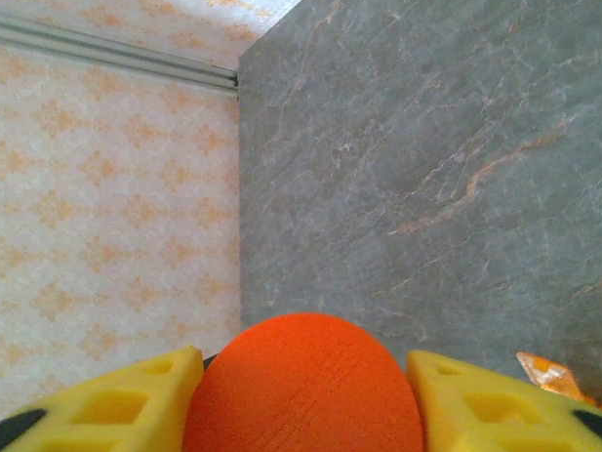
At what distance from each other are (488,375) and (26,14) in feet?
2.376

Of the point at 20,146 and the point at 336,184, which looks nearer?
the point at 336,184

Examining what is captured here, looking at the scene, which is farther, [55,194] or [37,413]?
[55,194]

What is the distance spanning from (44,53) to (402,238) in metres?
0.610

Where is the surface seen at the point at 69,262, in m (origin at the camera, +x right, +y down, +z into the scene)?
(-0.367, 0.057, 0.605)

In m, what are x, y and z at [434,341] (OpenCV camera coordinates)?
(0.118, 0.102, 0.334)

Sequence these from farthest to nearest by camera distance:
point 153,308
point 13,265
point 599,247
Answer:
point 153,308 → point 13,265 → point 599,247

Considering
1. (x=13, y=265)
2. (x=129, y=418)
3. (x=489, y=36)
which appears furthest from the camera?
(x=13, y=265)

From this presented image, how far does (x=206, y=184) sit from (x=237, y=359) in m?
0.678

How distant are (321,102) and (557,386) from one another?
377 millimetres

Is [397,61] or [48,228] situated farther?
[48,228]

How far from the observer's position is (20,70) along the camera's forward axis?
576 mm

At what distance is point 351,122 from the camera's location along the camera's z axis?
1.402 ft

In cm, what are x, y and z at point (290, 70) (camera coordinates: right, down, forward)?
(-1.5, -21.9, 53.6)

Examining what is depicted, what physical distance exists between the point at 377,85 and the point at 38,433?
0.397 m

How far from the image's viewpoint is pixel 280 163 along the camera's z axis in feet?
1.830

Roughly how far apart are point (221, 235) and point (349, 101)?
0.411m

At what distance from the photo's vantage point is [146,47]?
0.644m

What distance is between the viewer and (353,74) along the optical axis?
42.4cm

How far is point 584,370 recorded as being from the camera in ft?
0.783

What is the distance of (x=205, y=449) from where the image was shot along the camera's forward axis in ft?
0.243

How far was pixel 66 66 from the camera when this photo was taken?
1.998 feet

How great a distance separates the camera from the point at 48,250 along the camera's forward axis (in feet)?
1.936
